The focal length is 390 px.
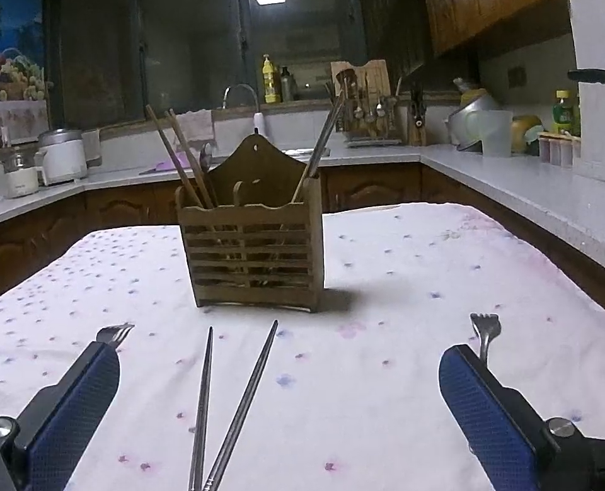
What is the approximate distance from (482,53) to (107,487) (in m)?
2.272

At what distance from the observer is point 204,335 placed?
36.7cm

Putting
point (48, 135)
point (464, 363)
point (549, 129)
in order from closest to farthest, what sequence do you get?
point (464, 363) < point (549, 129) < point (48, 135)

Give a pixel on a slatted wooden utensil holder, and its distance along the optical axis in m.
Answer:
(251, 255), 0.402 m

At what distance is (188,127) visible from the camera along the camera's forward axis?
1920 mm

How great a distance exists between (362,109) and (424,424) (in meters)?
1.641

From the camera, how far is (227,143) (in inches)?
76.69

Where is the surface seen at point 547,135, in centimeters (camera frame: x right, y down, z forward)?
(72.9, -31.5, 95.0)

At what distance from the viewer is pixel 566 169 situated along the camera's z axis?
2.913 ft

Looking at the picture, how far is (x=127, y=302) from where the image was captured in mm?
442

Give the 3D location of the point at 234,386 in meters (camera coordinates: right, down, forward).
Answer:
(-0.052, 0.111, 0.290)

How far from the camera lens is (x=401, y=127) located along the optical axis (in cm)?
175.3

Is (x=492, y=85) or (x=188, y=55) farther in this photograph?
(x=188, y=55)

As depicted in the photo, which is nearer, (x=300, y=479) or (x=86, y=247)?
(x=300, y=479)

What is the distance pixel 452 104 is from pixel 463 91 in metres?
0.118

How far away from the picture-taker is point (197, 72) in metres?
2.016

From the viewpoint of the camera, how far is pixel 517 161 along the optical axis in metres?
1.040

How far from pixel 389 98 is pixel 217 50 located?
3.370ft
